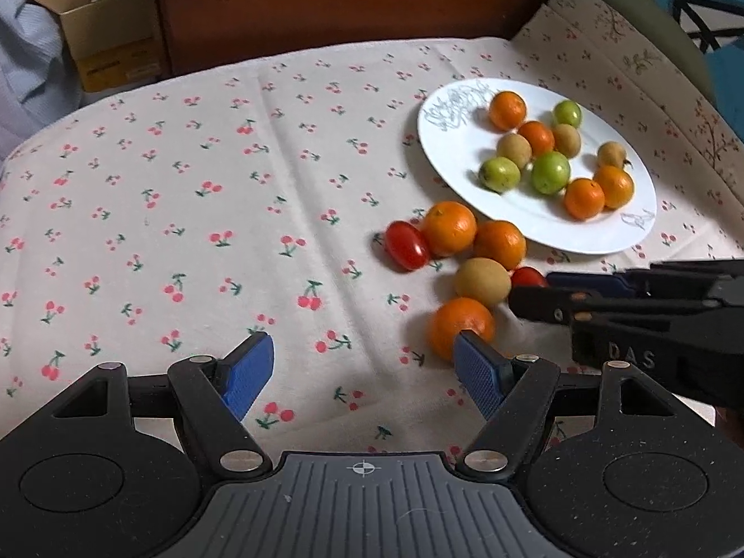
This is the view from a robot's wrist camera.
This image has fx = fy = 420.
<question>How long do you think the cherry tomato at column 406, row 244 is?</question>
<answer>My estimate is 3.0 centimeters.</answer>
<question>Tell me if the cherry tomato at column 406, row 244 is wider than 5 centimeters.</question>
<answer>no</answer>
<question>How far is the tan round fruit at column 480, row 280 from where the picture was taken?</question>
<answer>21.3 centimeters or so.</answer>
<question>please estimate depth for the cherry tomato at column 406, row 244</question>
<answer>Maybe 23.1 centimeters.</answer>
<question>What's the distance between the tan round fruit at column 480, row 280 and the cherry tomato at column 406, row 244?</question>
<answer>About 4.6 centimeters.</answer>
